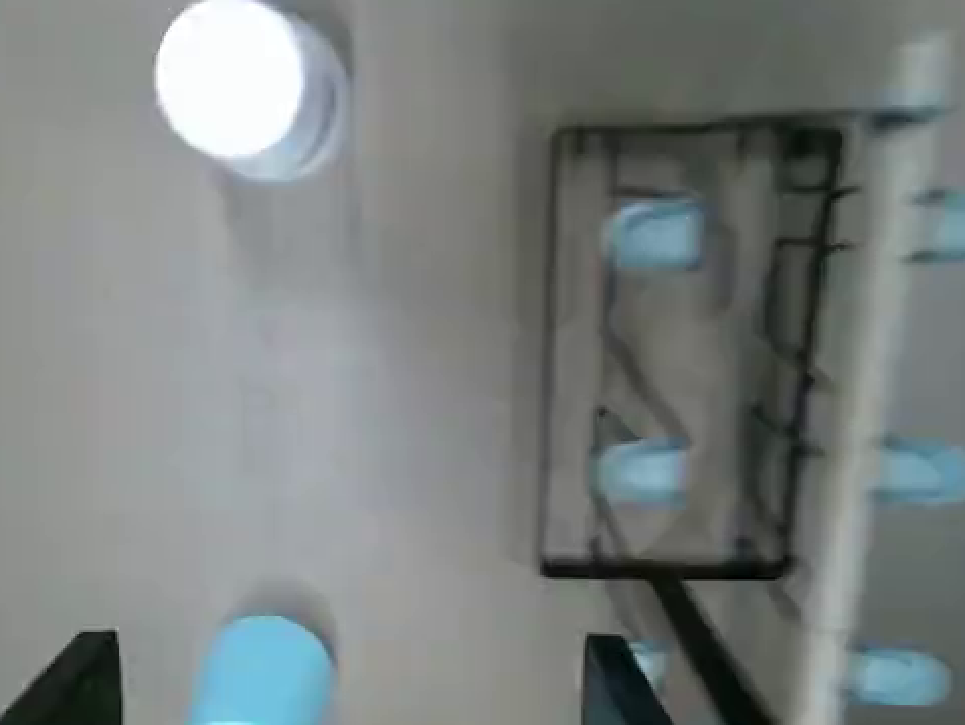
When the whitish cup at 243,82 is moved to the blue cup at 247,717, is the motion up or down in the image?
down
Down or up in the picture: which way must the cup holder at 737,361 go to end up at the blue cup at 247,717?
down
Does the claw lie to the left of the blue cup at 247,717 here? Answer yes or no.
no
right or left: where does the whitish cup at 243,82 have to go to get to the cup holder at 737,361?
right
Does a forward move of 0.34 m leave the gripper's fingertips short of the blue cup at 247,717? Answer yes or no.
no
